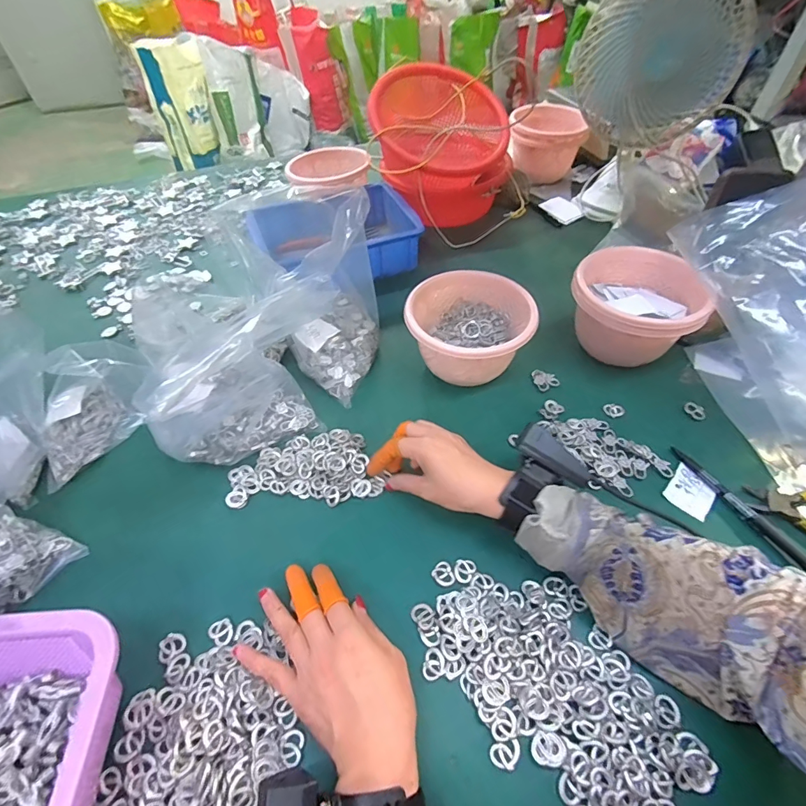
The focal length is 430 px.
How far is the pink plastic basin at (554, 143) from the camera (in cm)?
87.3
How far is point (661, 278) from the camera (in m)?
0.497
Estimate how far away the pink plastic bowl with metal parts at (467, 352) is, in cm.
53.2
